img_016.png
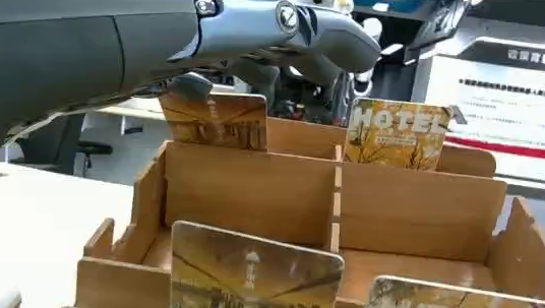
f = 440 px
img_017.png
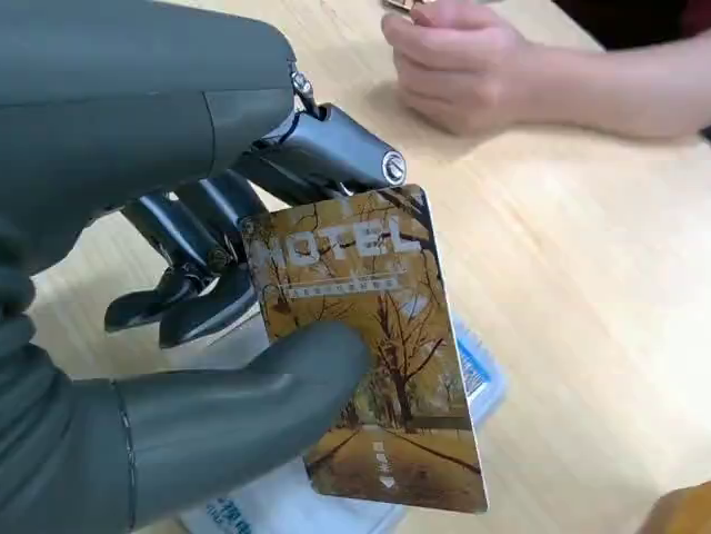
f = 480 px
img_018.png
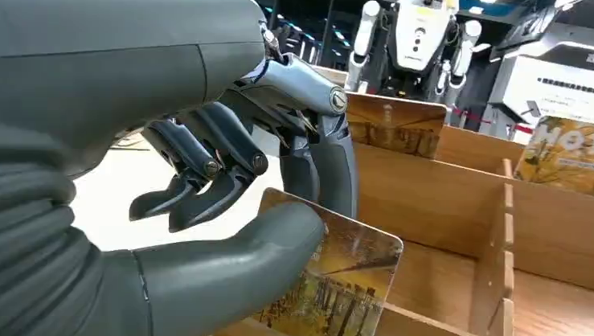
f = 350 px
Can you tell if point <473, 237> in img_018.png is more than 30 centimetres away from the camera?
no
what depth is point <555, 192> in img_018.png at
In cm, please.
roughly 16.7 centimetres
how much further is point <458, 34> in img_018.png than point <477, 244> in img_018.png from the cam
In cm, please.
roughly 176.5 centimetres
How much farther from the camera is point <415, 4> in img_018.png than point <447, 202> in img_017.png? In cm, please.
157.3 centimetres
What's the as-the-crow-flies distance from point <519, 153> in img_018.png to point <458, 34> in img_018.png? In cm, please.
roughly 207.3 centimetres
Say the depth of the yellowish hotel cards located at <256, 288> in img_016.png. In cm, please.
roughly 13.2 centimetres
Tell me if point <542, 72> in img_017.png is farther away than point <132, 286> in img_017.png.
yes
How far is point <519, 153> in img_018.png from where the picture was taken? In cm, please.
roughly 18.7 centimetres
